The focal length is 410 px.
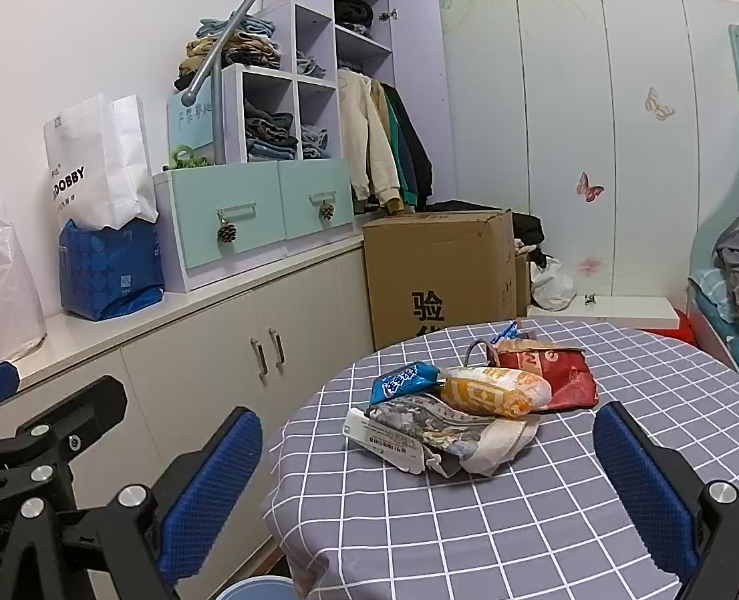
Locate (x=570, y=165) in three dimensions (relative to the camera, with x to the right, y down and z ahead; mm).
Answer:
(862, -591, 1571)

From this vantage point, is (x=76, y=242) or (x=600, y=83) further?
(x=600, y=83)

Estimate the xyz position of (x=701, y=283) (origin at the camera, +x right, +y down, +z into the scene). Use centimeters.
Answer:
(136.8, -6.2, 130.3)

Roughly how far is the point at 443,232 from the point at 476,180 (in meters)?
0.72

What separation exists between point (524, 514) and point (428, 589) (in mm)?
102

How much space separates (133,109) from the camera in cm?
79.8

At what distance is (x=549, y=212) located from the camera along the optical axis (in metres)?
1.68

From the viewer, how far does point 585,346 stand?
54.8cm

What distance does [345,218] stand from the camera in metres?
1.45

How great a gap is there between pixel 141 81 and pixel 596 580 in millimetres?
1509

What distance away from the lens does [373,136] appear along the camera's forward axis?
4.746 ft

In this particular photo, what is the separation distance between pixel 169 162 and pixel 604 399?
131.9 cm

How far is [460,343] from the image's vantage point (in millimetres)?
635

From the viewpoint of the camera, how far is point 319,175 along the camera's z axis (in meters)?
1.31

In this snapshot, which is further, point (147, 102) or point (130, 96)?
point (147, 102)

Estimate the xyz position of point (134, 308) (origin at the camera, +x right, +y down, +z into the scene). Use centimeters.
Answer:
(-53.8, 2.1, 82.9)

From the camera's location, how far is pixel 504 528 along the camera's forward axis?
0.882 feet

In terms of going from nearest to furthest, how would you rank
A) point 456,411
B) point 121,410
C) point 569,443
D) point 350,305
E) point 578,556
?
point 121,410 < point 578,556 < point 569,443 < point 456,411 < point 350,305

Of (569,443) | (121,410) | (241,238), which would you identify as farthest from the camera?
(241,238)

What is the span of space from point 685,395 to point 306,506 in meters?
0.43

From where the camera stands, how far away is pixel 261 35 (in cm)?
109.5

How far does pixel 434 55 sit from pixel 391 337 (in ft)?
4.21
